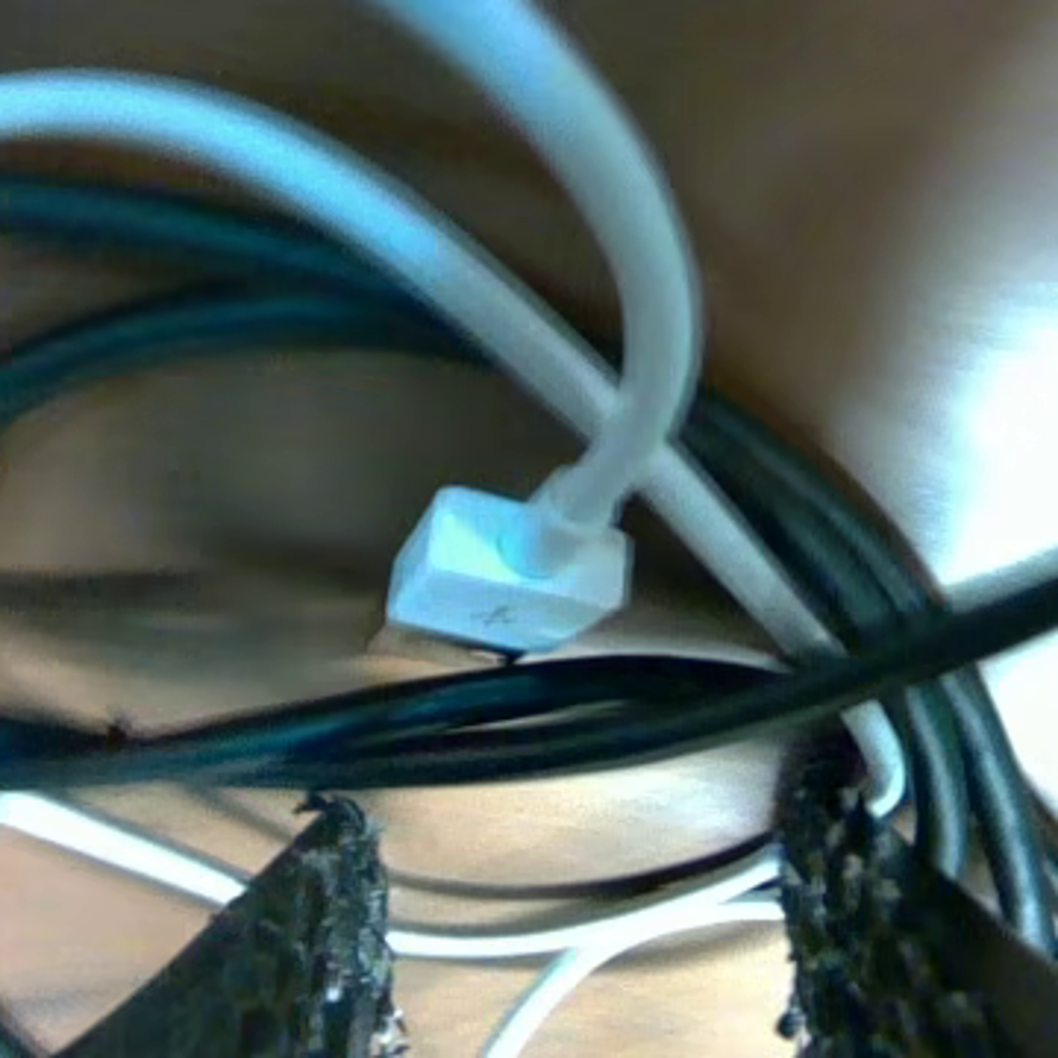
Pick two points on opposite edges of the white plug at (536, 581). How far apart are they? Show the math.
Actual size ≈ 1.8 cm
Opposite edges: (403, 551), (624, 602)
Apparent size = √((624 − 403)² + (602 − 551)²) = 227 px
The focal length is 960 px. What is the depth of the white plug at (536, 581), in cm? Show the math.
Depth = focal length × actual size / apparent size = 960 × 1.8 / 227 = 7.6 cm
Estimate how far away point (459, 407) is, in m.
0.073
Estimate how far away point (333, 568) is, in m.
0.083
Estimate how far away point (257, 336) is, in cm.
7.1
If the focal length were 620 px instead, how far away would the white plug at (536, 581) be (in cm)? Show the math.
Depth = focal length × actual size / apparent size = 620 × 1.8 / 227 = 4.9 cm
